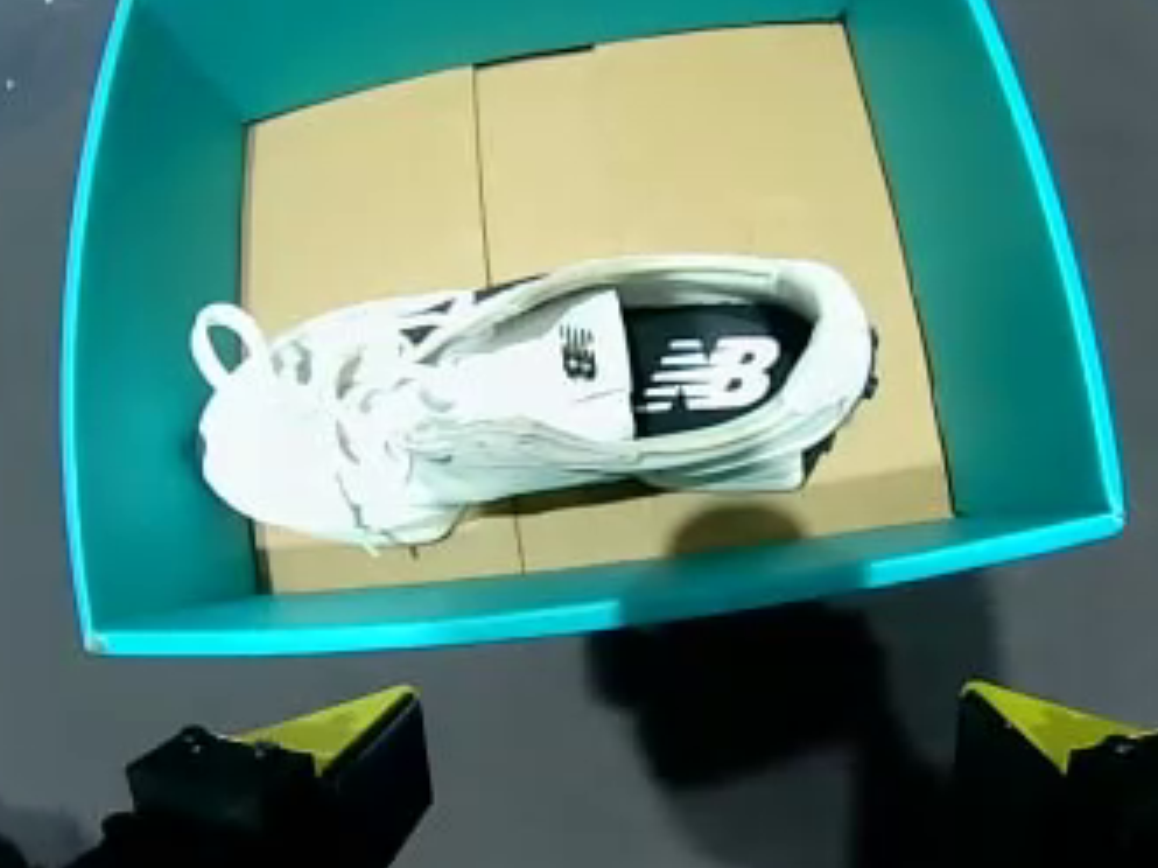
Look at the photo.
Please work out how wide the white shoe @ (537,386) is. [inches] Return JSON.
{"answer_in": 3.0}
